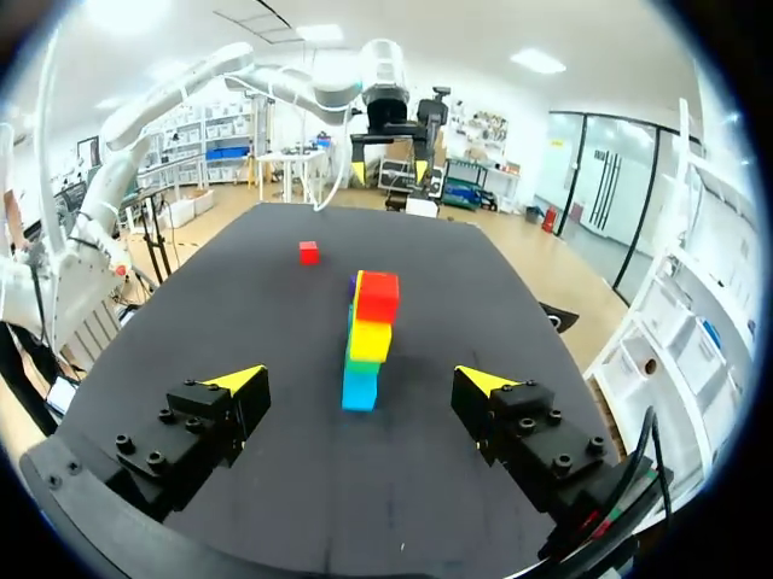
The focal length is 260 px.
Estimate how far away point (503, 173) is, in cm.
382.5
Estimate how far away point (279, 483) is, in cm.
14.9
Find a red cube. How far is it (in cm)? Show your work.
Position in the image: (379, 288)
Edges: (358, 294), (397, 299)
Span in the image = √((397 − 358)² + (299 − 294)²) = 39 px
Actual span ≈ 2.9 cm
Depth = focal length × actual span ÷ span in the image = 260 × 2.9 ÷ 39 = 19.3 cm
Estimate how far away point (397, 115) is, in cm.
36.2
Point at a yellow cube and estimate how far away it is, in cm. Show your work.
Position in the image: (371, 337)
Edges: (350, 339), (389, 345)
Span in the image = √((389 − 350)² + (345 − 339)²) = 39 px
Actual span ≈ 3.2 cm
Depth = focal length × actual span ÷ span in the image = 260 × 3.2 ÷ 39 = 21.3 cm
